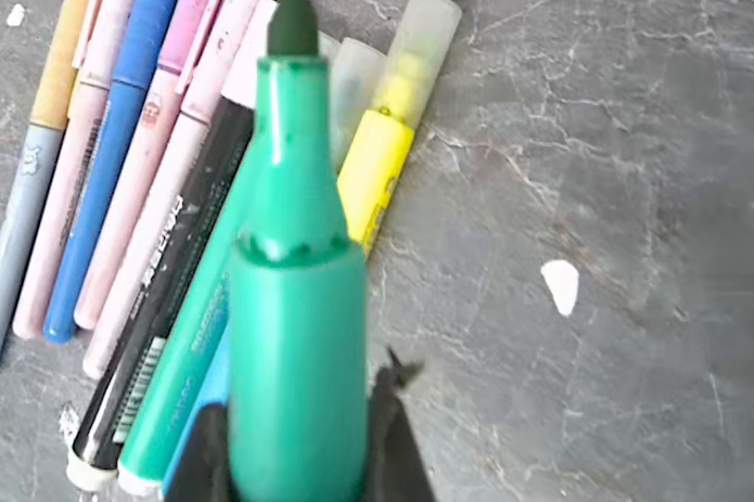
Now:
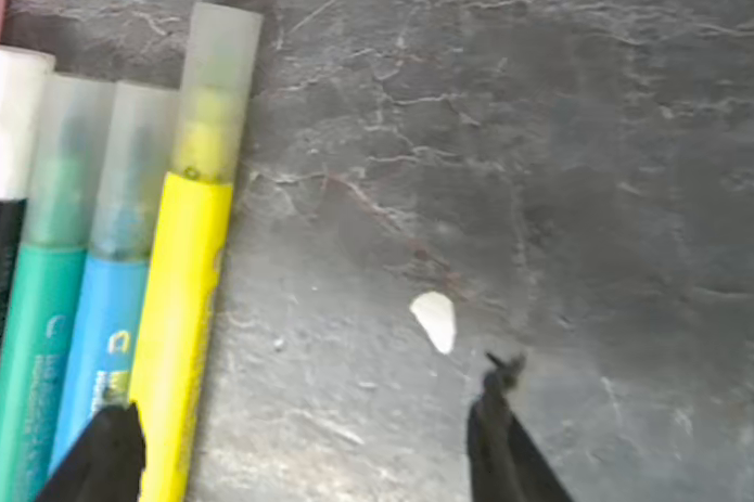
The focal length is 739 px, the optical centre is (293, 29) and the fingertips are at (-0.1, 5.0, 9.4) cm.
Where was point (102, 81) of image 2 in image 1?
[333, 39]
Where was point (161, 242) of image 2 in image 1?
[351, 160]
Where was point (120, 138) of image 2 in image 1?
[337, 79]
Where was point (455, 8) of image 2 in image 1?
[622, 33]
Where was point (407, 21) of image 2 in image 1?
[579, 37]
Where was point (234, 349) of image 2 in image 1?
[388, 269]
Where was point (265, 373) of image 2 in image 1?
[409, 294]
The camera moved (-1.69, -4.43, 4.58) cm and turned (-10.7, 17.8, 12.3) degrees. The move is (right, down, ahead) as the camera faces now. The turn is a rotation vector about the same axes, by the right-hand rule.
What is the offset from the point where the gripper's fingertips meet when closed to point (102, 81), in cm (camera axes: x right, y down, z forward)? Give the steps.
Same point in image 1: (333, 39)
Lens distortion: small
Without the rotation = (333, 39) rotated by (10.7, -17.8, -12.3) degrees = (85, -86)
Disparity in y = -86 - 81 = -167 px
Pixels from centre = -86 - 29 = -115 px
Depth = (focal length * move down - pixels from centre * move ahead) / disparity = (739 * (-4.43) - (-115) * 4.58) / (-167) = (-3273.77 - (-526.7)) / (-167) = -2747.07 / (-167) = 16.4 cm
Right of the camera = (x - centre x) * depth / focal length = (102 - 293) * 16.4 / 739 = -4.2 cm
Down from the camera = (y - centre y) * depth / focal length = (81 - 29) * 16.4 / 739 = 1.2 cm
From the fingertips = (right, down, depth) - fingertips = (-4.2, 1.2, 16.4) - (-0.1, 5.0, 9.4) = (-4.1, -3.8, 7.0) cm
Between the fingers? no
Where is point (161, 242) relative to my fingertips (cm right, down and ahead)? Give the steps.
Same point in image 1: (351, 160)
Lens distortion: small
Without the rotation = (351, 160) rotated by (10.7, -17.8, -12.3) degrees = (132, 31)
Disparity in y = 31 - 242 = -211 px
Pixels from centre = 31 - 29 = 2 px
Depth = (focal length * move down - pixels from centre * move ahead) / disparity = (739 * (-4.43) - 2 * 4.58) / (-211) = (-3273.77 - 9.16) / (-211) = -3282.93 / (-211) = 15.6 cm
Right of the camera ≈ -2.8 cm
Down from the camera ≈ 4.2 cm
From the fingertips = (right, down, depth) - fingertips = (-2.8, 4.2, 15.6) - (-0.1, 5.0, 9.4) = (-2.7, -0.8, 6.2) cm
Between the fingers? no
